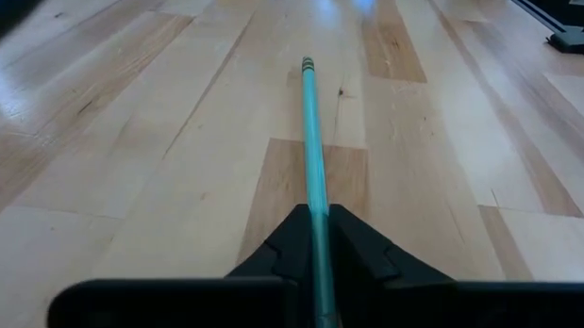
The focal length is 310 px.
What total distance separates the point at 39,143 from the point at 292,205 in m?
0.094

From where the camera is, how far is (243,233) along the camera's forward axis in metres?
0.087

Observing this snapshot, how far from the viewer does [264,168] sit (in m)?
0.104

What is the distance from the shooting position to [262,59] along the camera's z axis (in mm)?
152

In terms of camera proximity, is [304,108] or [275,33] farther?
[275,33]

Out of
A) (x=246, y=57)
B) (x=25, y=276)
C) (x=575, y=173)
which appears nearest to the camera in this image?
(x=25, y=276)

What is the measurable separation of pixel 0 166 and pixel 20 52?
0.082 m

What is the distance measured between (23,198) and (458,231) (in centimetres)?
13.2

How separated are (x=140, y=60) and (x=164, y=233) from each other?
0.328 feet

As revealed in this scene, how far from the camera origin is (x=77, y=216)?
0.089m

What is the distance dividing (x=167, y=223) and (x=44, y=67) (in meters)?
0.113

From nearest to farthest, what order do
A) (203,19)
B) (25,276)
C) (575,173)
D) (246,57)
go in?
1. (25,276)
2. (575,173)
3. (246,57)
4. (203,19)

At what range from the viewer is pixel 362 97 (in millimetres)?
133

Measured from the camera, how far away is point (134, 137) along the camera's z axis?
0.112 metres

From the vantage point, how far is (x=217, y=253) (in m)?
0.083

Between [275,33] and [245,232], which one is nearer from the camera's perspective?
[245,232]

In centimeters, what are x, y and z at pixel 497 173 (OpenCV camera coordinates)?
(7.2, 0.3, 10.5)

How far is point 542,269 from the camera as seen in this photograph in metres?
0.082

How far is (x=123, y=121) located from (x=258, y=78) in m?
0.060

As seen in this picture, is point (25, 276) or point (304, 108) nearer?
point (25, 276)

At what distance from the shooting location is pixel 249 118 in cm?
12.1

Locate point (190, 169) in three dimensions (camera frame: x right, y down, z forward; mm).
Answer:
(-34, 2, 103)

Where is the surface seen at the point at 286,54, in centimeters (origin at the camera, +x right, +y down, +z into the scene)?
(-0.3, -5.6, 15.6)
